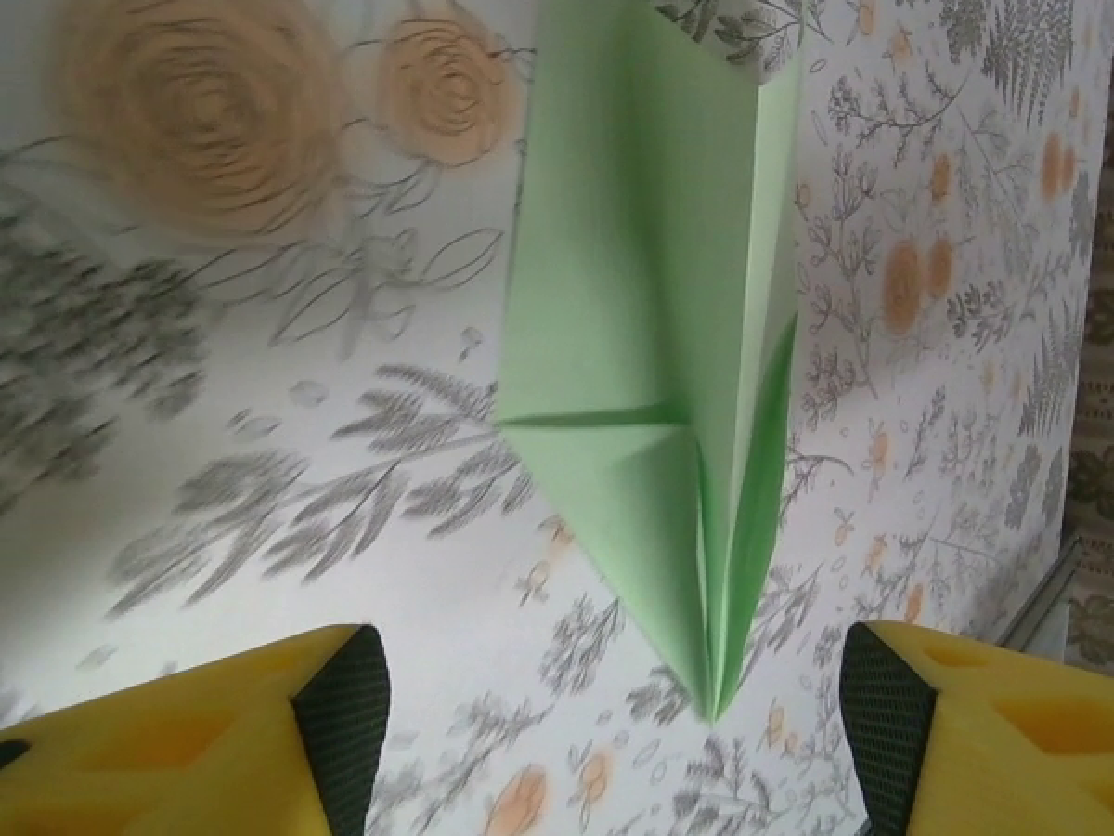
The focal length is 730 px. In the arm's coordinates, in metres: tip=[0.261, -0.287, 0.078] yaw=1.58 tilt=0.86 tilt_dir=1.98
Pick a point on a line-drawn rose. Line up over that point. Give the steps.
Line-drawn rose: at (195, 73)
Spot straight below the gripper: (371, 544)
Error right in the picture: about -0.024 m
Error up in the picture: about 0.079 m
Picture right, in the arm's axes = (cos(yaw), sin(yaw)) = (cos(1.58), sin(1.58)) = (-0.009, 1.000)
Picture up, in the arm's axes = (-sin(yaw), cos(yaw)) = (-1.000, -0.009)
Move = error right * picture right + error up * picture up = -0.024 * (-0.009, 1.000) + 0.079 * (-1.000, -0.009) = (-0.079, -0.025) m
New position = tip + move = (0.261, -0.287) + (-0.079, -0.025) = (0.182, -0.312) m
Length of the move = sqrt((-0.079)^2 + (-0.025)^2) = 0.083 m
Lined up before moving (within 0.02 m)? 0.083 >= 0.02, so no
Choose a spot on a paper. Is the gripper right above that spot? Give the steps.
Paper: at (650, 326)
Spot straight below the gripper: (371, 544)
Error right in the picture: about 0.079 m
Error up in the picture: about 0.036 m
Picture right, in the arm's axes = (cos(yaw), sin(yaw)) = (cos(1.58), sin(1.58)) = (-0.009, 1.000)
Picture up, in the arm's axes = (-sin(yaw), cos(yaw)) = (-1.000, -0.009)
Move = error right * picture right + error up * picture up = 0.079 * (-0.009, 1.000) + 0.036 * (-1.000, -0.009) = (-0.037, 0.079) m
New position = tip + move = (0.261, -0.287) + (-0.037, 0.079) = (0.224, -0.208) m
Length of the move = sqrt((-0.037)^2 + 0.079^2) = 0.087 m
Lined up (within 0.02 m)? 0.087 >= 0.02, so no
